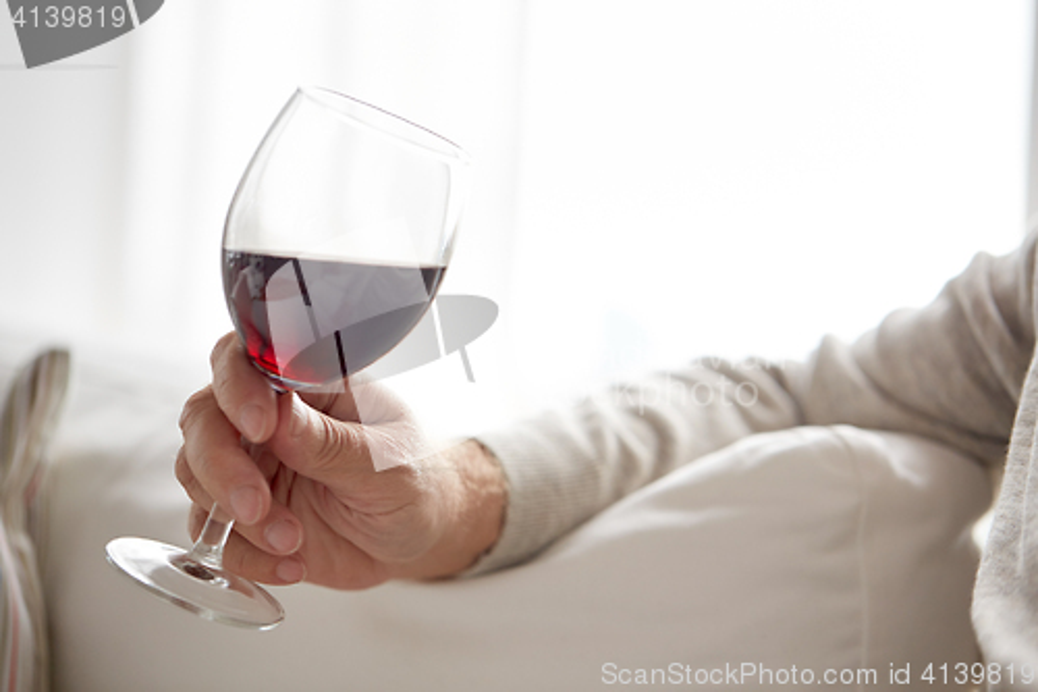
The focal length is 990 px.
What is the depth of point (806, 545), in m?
0.53
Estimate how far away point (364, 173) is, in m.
0.37
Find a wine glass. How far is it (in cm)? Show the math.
Location: (318, 287)
Edge pixels: (185, 607), (389, 113)
Span in the image = sqrt((389 - 185)^2 + (607 - 113)^2) = 534 px
Actual span ≈ 20.0 cm
Distance = focal length * actual span / span in the image = 990 * 20.0 / 534 = 37.1 cm
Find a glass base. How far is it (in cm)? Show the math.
Location: (196, 584)
Edge pixels: (106, 547), (281, 620)
Span in the image = sqrt((281 - 106)^2 + (620 - 547)^2) = 190 px
Actual span ≈ 7.5 cm
Distance = focal length * actual span / span in the image = 990 * 7.5 / 190 = 39.1 cm
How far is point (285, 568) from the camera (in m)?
0.50
